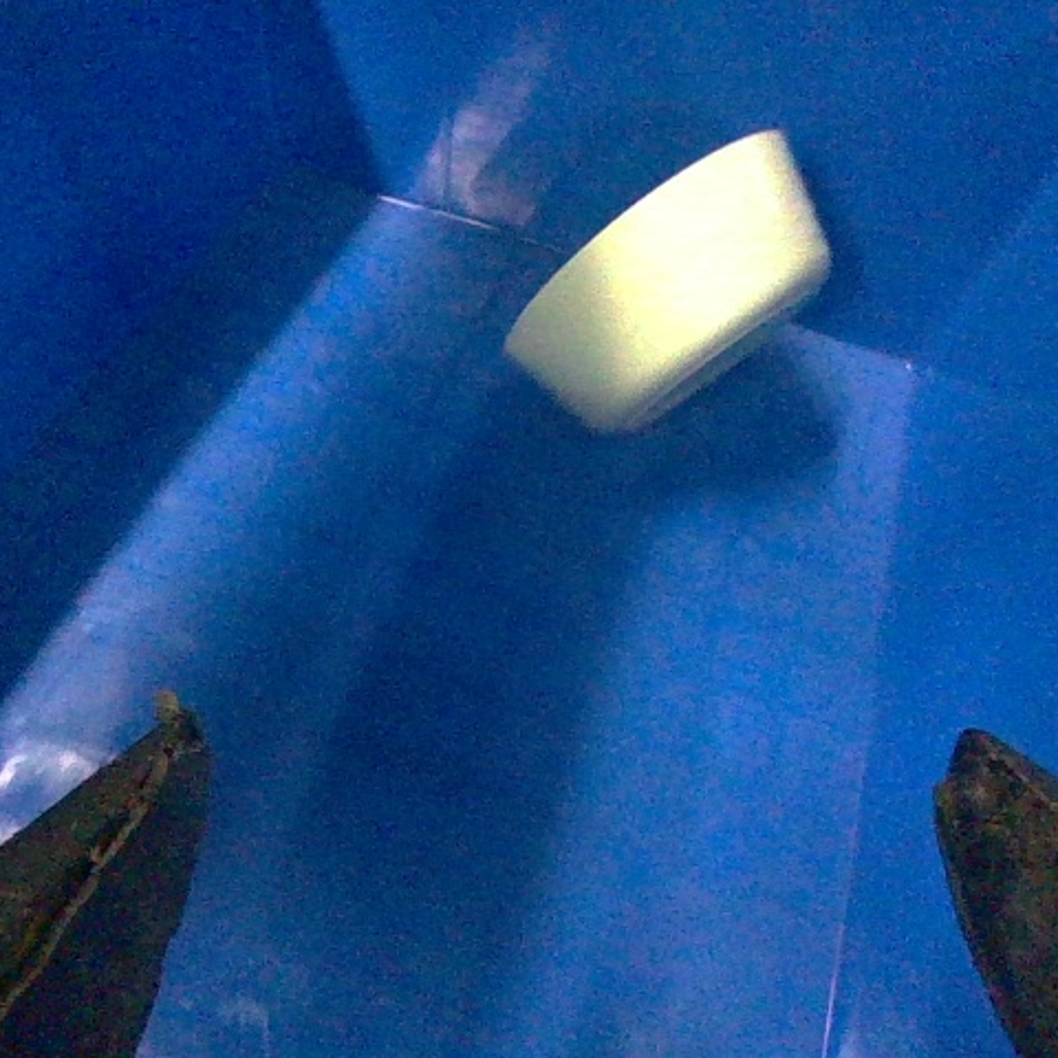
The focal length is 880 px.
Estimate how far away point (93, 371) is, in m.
0.34
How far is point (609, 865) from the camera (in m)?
0.25
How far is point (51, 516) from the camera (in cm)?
29.8
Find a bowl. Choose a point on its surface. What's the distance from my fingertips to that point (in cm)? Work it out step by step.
Where the fingertips would meet: pixel (573, 747), depth ~ 10.1 cm
Bowl: pixel (675, 278), depth ~ 27.4 cm
Ahead = object depth - fingertip depth = 27.4 - 10.1 = 17.3 cm
Right of the fingertips ~ 4.7 cm
Down from the fingertips ~ -10.7 cm
Total distance = sqrt(ahead**2 + right**2 + down**2) = sqrt(17.3**2 + 4.7**2 + (-10.7)**2) = 20.9 cm
